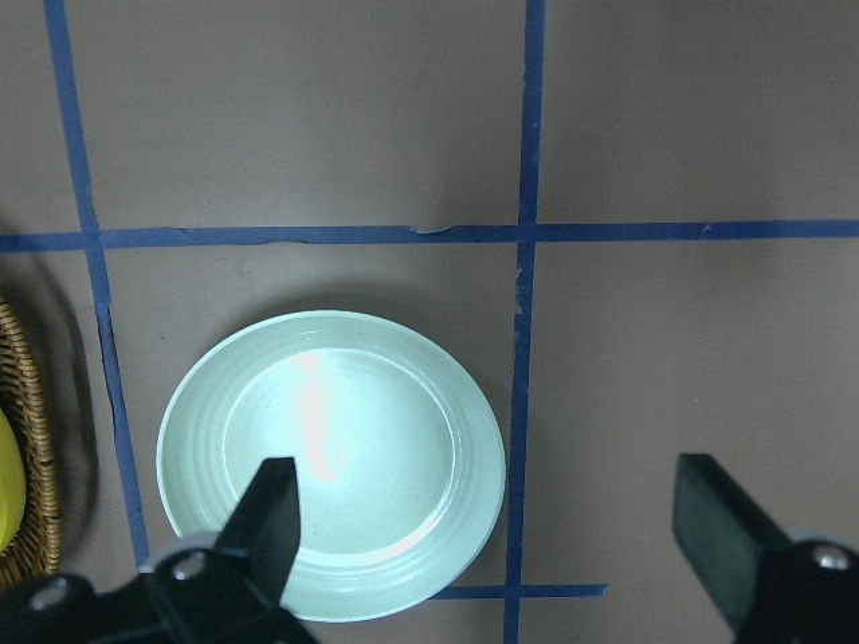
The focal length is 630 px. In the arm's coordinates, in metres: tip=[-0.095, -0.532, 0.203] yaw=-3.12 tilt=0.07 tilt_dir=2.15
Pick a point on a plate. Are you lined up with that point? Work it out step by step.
Plate: pixel (385, 425)
Where the gripper would land: (455, 295)
Gap right in the image ≈ -0.043 m
Gap up in the image ≈ -0.077 m
Image right, in the arm's axes = (cos(yaw), sin(yaw)) = (cos(-3.12), sin(-3.12)) = (-1.000, -0.022)
Image up, in the arm's axes = (-sin(yaw), cos(yaw)) = (0.022, -1.000)
Move = gap right × image right + gap up × image up = -0.043 × (-1.000, -0.022) + (-0.077) × (0.022, -1.000) = (0.041, 0.078) m
Goal = tip + move = (-0.095, -0.532) + (0.041, 0.078) = (-0.054, -0.454) m
Distance to move = √(0.041² + 0.078²) = 0.088 m
Lined up (within 0.02 m)? 0.088 ≥ 0.02, so no
